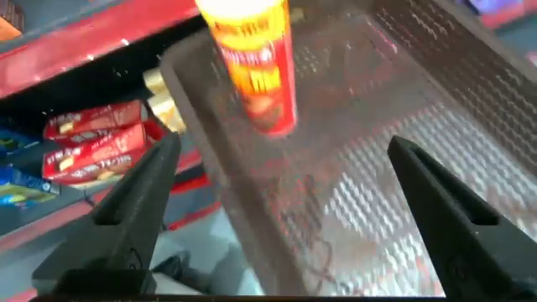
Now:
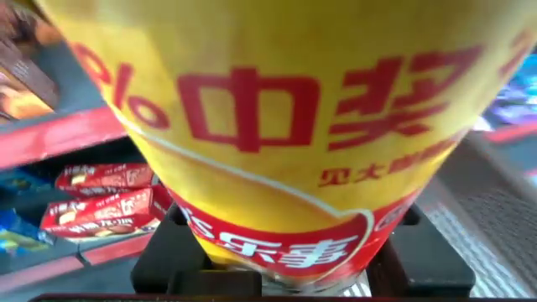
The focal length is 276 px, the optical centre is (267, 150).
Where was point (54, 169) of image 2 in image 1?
[36, 124]
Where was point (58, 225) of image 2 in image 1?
[59, 172]
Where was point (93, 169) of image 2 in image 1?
[79, 116]
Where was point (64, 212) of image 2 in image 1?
[61, 159]
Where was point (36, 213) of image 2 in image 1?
[34, 167]
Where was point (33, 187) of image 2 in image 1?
[22, 146]
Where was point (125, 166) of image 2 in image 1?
[110, 107]
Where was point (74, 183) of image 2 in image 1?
[63, 131]
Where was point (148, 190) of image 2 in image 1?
[139, 126]
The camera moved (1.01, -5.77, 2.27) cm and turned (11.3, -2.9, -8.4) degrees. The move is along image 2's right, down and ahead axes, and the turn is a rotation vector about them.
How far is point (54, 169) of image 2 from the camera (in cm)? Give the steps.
Same point in image 1: (36, 124)
Lens distortion: small
With the camera's turn undone = (36, 124) rotated by (-11.3, 2.9, 8.4) degrees = (63, 147)
Parallax in y = 147 − 169 = -22 px
Pixels from centre = 147 − 150 = -3 px
Depth = (focal length × move down − pixels from centre × move ahead) / parallax = (276 × (-5.77) − (-3) × 2.27) / (-22) = (-1592.52 − (-6.81)) / (-22) = -1585.71 / (-22) = 72.1 cm
